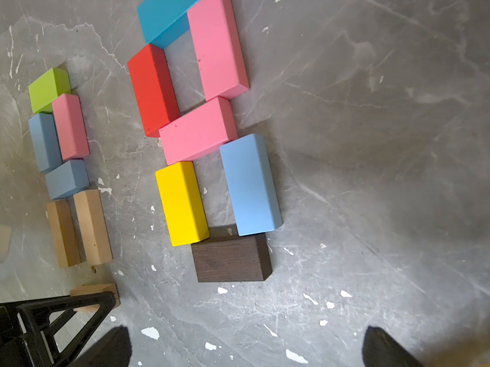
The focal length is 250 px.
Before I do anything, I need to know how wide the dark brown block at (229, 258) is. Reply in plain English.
It measures about 3.1 centimeters.
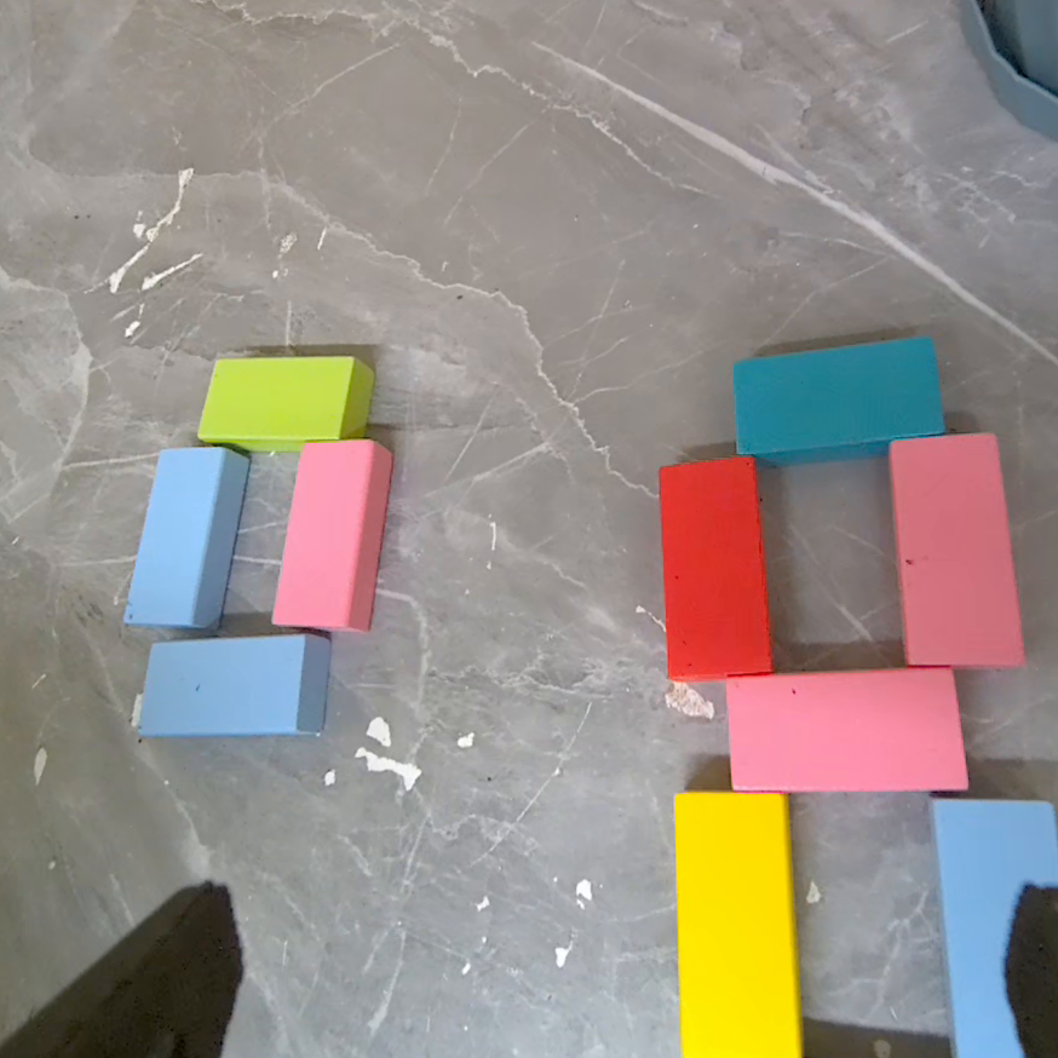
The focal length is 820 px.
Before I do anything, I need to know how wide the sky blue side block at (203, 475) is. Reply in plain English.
It measures about 3.3 centimeters.
